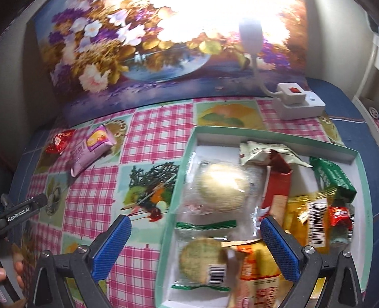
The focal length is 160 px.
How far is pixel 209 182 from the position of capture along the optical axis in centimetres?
15.3

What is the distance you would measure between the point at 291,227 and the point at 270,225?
67 mm

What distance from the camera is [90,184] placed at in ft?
0.759

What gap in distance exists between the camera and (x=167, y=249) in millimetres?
140

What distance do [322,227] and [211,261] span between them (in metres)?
0.116

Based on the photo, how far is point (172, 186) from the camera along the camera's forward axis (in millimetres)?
204

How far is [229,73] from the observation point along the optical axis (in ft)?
0.841

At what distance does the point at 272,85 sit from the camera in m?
0.257

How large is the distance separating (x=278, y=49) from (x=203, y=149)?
0.241 metres

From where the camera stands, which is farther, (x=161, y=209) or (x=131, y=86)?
(x=131, y=86)

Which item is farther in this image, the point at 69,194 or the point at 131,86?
the point at 131,86

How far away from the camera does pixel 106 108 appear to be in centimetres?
31.7

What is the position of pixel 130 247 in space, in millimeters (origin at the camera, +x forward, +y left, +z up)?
(166, 79, -119)

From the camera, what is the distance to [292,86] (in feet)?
0.688

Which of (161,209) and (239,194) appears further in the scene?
(161,209)

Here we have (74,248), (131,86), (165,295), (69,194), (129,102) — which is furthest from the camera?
(129,102)

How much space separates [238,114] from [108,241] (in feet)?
0.854

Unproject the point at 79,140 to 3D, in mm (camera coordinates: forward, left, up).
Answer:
(302, 262, 38)

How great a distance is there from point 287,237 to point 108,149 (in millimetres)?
292

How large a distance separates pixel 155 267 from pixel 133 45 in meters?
0.355

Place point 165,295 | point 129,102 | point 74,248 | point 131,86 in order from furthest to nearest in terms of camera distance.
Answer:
point 129,102, point 131,86, point 74,248, point 165,295

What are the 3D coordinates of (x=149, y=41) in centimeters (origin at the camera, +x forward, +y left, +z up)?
(22.1, 7.3, 20.7)

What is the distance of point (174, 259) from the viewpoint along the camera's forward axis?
5.72 inches
